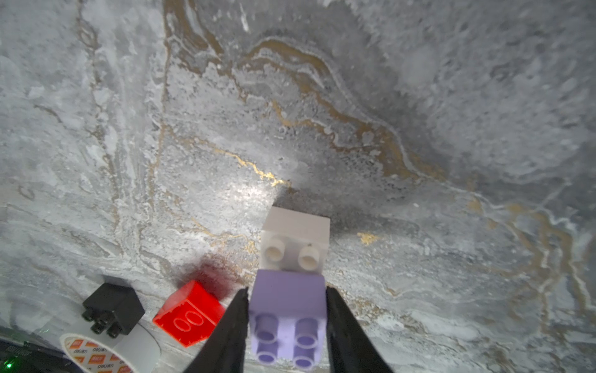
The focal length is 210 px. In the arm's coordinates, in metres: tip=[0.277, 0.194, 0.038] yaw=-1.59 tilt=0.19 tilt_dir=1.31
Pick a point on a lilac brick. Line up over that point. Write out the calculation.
Lilac brick: at (286, 317)
Going straight down, the gripper lands at: (290, 301)
Error right in the image ≈ 0.001 m
Error up in the image ≈ 0.009 m (measured in the arm's xy plane; from this camera angle, the point appears below the landing spot)
Image right, in the arm's axes = (cos(yaw), sin(yaw)) = (cos(-1.59), sin(-1.59)) = (-0.019, -1.000)
Image up, in the arm's axes = (-sin(yaw), cos(yaw)) = (1.000, -0.019)
Move = error right × image right + error up × image up = 0.001 × (-0.019, -1.000) + 0.009 × (1.000, -0.019) = (0.009, -0.001) m
Goal = tip + move = (0.277, 0.194) + (0.009, -0.001) = (0.286, 0.193) m
Length of the move = √(0.009² + (-0.001)²) = 0.009 m
Already lined up (within 0.02 m)? 0.009 < 0.02, so yes
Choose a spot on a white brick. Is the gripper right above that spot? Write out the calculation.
White brick: at (294, 236)
Going straight down, the gripper lands at: (290, 301)
Error right in the image ≈ 0.000 m
Error up in the image ≈ 0.026 m
Image right, in the arm's axes = (cos(yaw), sin(yaw)) = (cos(-1.59), sin(-1.59)) = (-0.019, -1.000)
Image up, in the arm's axes = (-sin(yaw), cos(yaw)) = (1.000, -0.019)
Move = error right × image right + error up × image up = 0.000 × (-0.019, -1.000) + 0.026 × (1.000, -0.019) = (0.026, 0.000) m
Goal = tip + move = (0.277, 0.194) + (0.026, 0.000) = (0.303, 0.194) m
Length of the move = √(0.026² + 0.000²) = 0.026 m
Lined up (within 0.02 m)? 0.026 ≥ 0.02, so no
